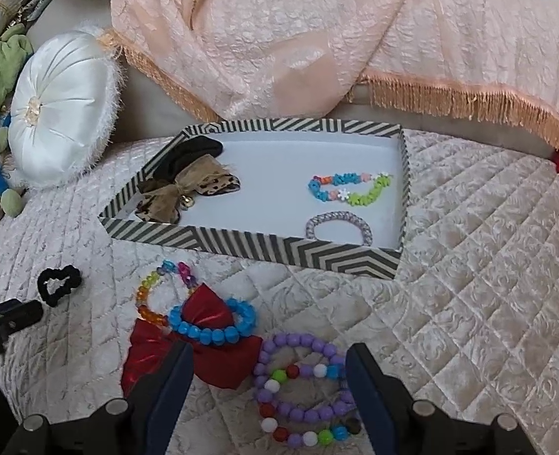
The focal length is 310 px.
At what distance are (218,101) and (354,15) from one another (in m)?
0.27

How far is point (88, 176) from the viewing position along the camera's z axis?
522mm

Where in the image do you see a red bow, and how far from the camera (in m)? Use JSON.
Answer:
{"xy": [222, 356], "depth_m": 0.185}

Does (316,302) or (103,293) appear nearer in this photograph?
(316,302)

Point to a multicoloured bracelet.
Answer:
(143, 296)

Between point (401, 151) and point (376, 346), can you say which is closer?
point (376, 346)

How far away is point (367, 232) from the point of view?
10.49 inches

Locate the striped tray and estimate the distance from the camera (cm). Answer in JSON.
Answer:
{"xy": [261, 247], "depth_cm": 25.6}

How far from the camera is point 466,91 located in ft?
1.12

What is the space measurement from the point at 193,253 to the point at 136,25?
0.50 meters

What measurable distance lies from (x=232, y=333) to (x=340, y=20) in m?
0.42

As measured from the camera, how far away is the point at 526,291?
0.650 ft

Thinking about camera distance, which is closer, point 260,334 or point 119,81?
point 260,334

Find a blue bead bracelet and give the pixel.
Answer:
(212, 334)

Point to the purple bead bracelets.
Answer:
(306, 396)

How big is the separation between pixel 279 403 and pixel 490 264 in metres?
0.22

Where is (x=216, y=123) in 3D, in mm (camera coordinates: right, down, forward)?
(-96, -164, 448)

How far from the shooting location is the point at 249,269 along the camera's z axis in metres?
0.27

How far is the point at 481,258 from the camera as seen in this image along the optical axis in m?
0.23

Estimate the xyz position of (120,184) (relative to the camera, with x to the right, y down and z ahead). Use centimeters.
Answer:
(-26.5, -7.9, 45.8)

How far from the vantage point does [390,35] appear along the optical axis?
0.34m

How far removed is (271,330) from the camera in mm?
217
